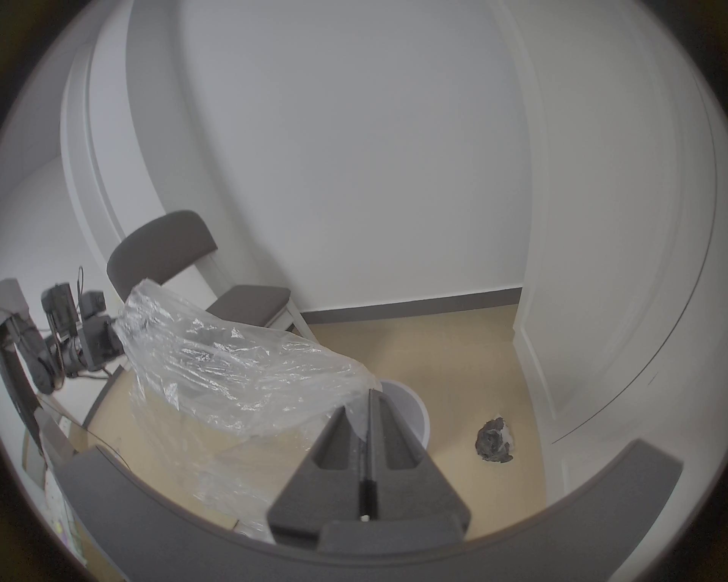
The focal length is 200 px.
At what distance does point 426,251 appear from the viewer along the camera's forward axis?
2.298ft

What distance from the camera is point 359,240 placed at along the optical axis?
2.398ft

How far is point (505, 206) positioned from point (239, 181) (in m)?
1.012

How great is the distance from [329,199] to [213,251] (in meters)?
0.489

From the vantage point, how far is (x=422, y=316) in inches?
34.95

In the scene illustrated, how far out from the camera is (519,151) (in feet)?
1.369

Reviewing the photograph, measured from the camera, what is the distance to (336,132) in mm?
511

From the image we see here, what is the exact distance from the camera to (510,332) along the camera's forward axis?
0.652m

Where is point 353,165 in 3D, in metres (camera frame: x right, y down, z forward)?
(-0.029, -0.413, 0.568)

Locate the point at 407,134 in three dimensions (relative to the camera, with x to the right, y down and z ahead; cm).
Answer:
(13.4, -47.4, 48.1)

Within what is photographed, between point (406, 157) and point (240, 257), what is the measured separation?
2.629 ft

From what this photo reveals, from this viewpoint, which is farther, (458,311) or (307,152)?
(458,311)

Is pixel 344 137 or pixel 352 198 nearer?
pixel 344 137

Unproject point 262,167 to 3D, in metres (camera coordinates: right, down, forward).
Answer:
(-0.379, -0.473, 0.611)

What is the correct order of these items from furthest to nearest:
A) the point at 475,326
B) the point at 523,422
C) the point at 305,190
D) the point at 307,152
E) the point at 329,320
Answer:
the point at 329,320
the point at 475,326
the point at 305,190
the point at 307,152
the point at 523,422

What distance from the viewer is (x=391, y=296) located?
862 millimetres

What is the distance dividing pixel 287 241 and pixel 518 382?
3.349 ft

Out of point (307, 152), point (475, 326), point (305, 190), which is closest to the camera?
point (307, 152)

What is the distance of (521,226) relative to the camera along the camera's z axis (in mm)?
556

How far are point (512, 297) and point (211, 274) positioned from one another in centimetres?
126.0

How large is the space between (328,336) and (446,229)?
729 millimetres

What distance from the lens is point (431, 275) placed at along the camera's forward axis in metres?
0.759
